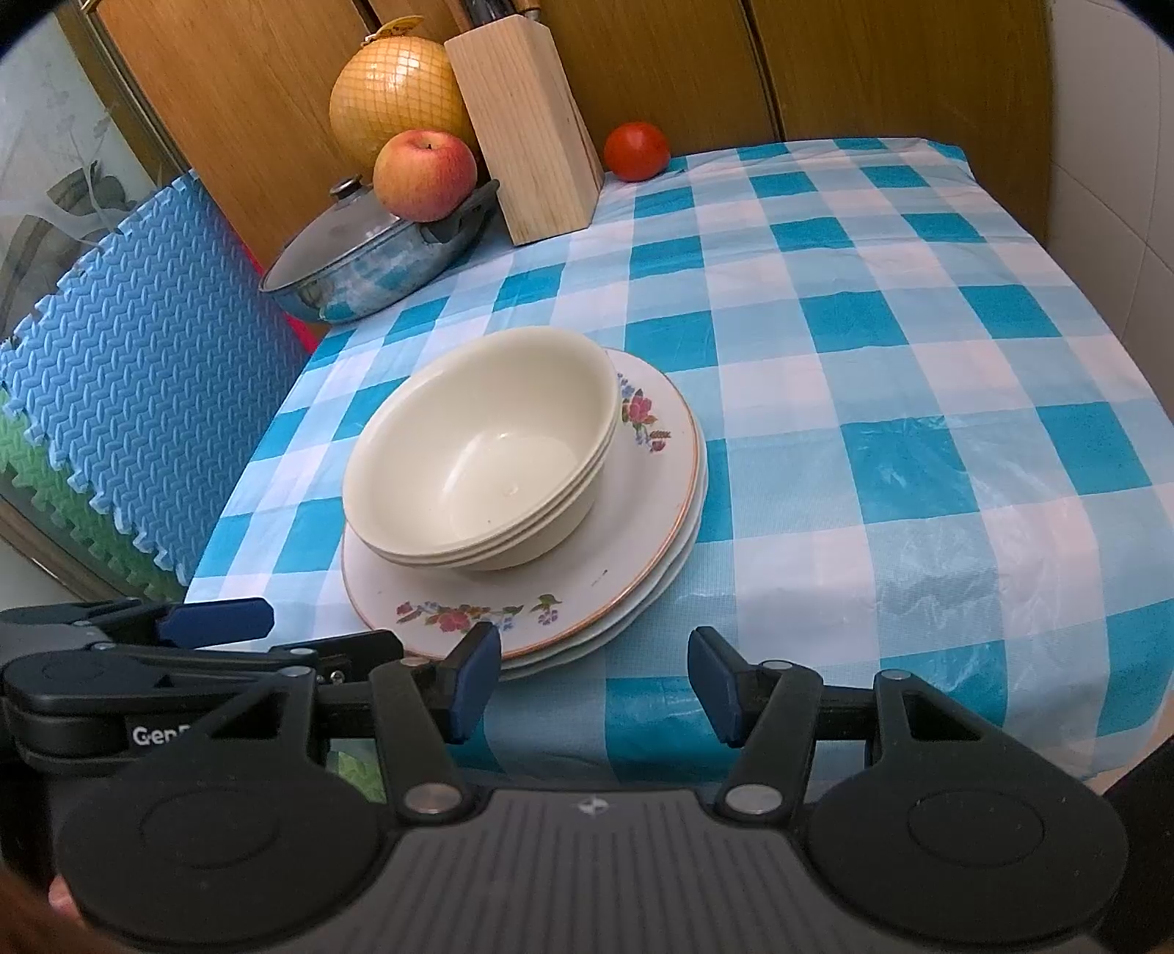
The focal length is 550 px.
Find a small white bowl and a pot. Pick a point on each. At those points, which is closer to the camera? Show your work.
Small white bowl: pixel (486, 442), depth ≈ 24.5 cm
Pot: pixel (356, 260), depth ≈ 41.0 cm
Compare the depths: 24.5 < 41.0
Closer to the camera: small white bowl
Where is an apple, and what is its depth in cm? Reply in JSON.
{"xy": [425, 170], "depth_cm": 34.3}
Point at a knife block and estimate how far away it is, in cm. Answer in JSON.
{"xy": [532, 133], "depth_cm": 39.2}
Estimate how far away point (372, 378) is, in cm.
40.9
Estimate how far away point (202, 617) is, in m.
0.184
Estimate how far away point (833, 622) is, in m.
0.192
